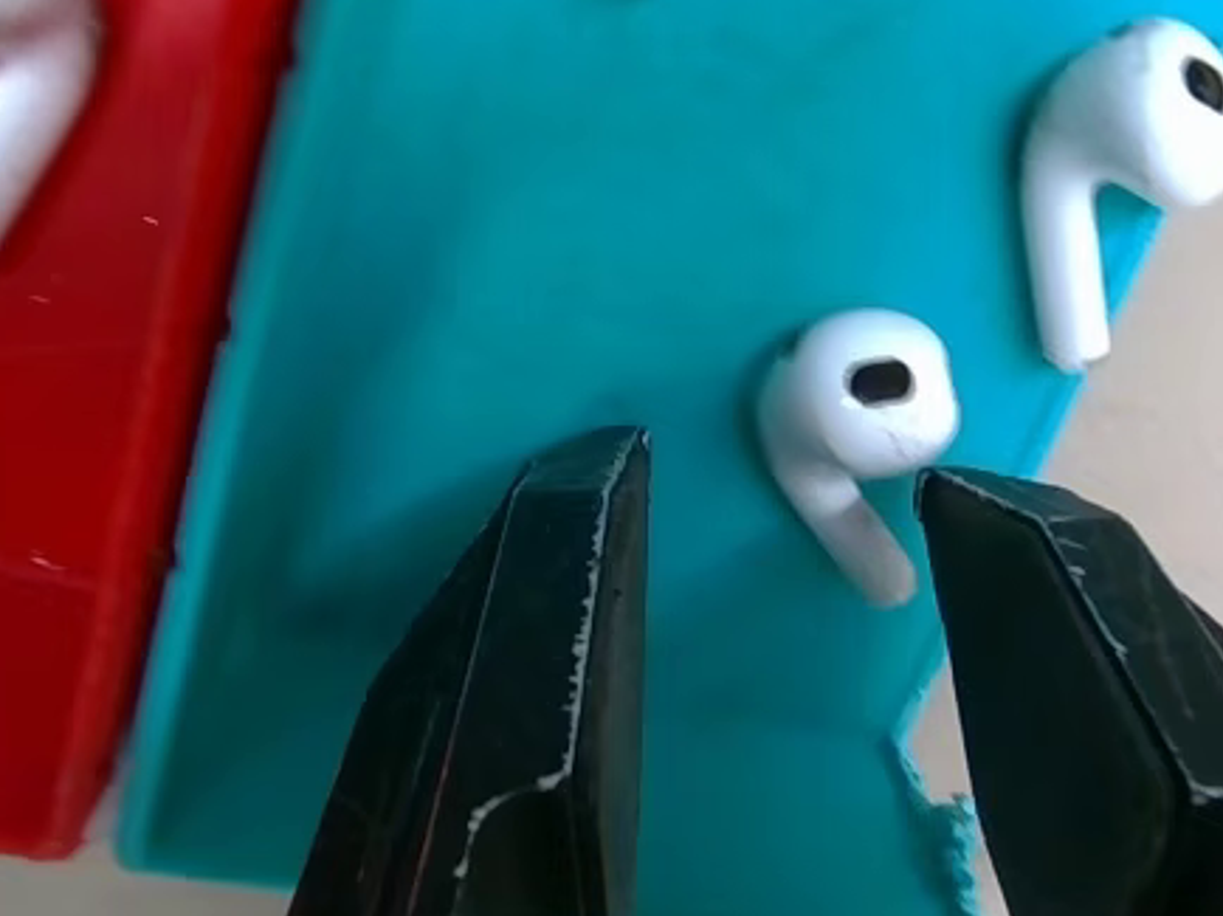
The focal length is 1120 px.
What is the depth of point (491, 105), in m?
0.09
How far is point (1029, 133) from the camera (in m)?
0.10
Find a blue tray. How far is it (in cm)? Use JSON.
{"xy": [534, 209], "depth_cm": 9.3}
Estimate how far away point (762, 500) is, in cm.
10.8
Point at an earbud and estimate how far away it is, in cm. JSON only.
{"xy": [855, 435], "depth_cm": 9.5}
